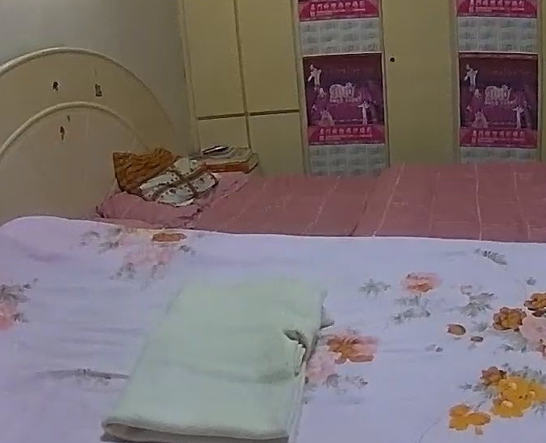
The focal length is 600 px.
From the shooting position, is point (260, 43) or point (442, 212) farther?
point (260, 43)

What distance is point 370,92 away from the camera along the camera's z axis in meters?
2.920

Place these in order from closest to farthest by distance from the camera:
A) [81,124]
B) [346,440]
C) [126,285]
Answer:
[346,440] < [126,285] < [81,124]

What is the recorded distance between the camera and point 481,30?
2677mm

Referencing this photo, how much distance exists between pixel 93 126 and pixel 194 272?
4.826 ft

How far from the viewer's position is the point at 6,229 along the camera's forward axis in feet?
3.521

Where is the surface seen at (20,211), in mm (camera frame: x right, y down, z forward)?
(-796, -55, 1778)

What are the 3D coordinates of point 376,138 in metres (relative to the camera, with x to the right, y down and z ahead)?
(0.515, -0.427, 2.994)

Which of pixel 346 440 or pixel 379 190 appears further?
pixel 379 190

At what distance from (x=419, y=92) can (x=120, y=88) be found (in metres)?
1.422

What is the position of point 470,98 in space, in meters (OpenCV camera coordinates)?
(0.951, -0.629, 2.802)

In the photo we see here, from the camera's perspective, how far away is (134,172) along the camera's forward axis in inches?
92.59

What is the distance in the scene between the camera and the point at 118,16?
242.6 cm

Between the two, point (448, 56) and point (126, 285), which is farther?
point (448, 56)

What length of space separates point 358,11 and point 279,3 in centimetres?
39.2

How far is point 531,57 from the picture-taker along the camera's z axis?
8.711ft

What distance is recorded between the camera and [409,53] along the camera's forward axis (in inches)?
110.41

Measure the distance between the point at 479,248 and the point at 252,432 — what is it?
0.502 m

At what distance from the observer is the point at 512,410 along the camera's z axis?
515mm

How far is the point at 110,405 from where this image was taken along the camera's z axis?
0.610 m

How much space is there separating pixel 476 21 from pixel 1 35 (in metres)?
2.080

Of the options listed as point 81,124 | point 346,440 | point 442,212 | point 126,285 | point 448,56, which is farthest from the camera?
point 448,56

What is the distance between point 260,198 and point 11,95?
1.029m
